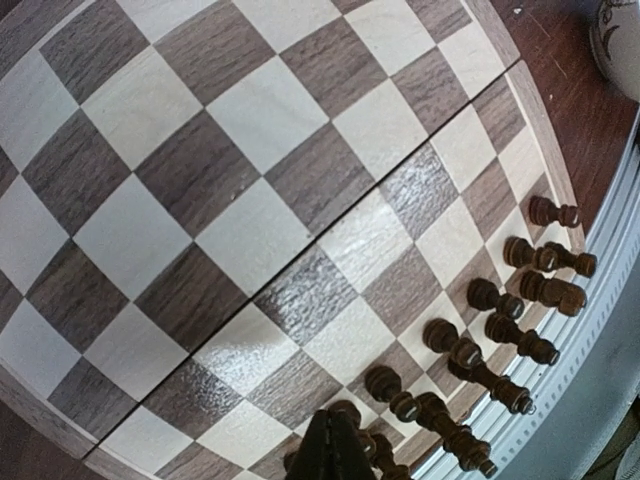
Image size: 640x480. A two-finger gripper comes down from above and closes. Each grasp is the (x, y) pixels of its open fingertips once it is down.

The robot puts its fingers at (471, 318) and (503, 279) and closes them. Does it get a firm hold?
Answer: Yes

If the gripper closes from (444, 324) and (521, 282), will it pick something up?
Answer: No

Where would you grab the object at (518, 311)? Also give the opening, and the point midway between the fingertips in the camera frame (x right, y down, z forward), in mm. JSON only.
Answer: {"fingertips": [[463, 320], [507, 273]], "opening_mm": 33, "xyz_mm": [74, 22, 146]}

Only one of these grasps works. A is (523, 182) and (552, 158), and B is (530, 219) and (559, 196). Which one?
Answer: B

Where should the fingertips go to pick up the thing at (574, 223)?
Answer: [[530, 224], [560, 199]]

